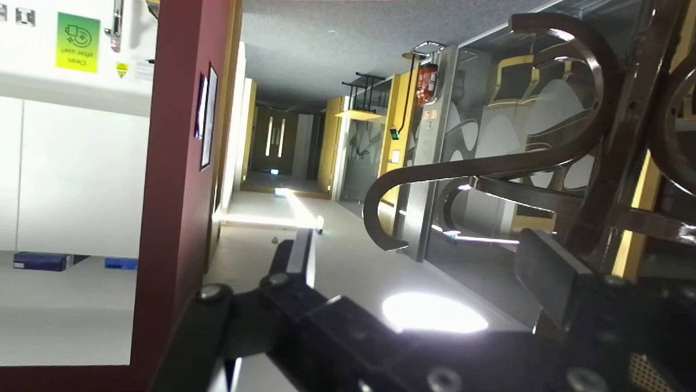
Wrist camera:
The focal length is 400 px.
In camera coordinates, the surface at (585, 144) has a depth of 0.42 m.
The surface at (308, 157) has a depth from the camera of 8.77 m.
For the surface at (31, 244) versus the surface at (310, 156), the deeper object is the surface at (310, 156).
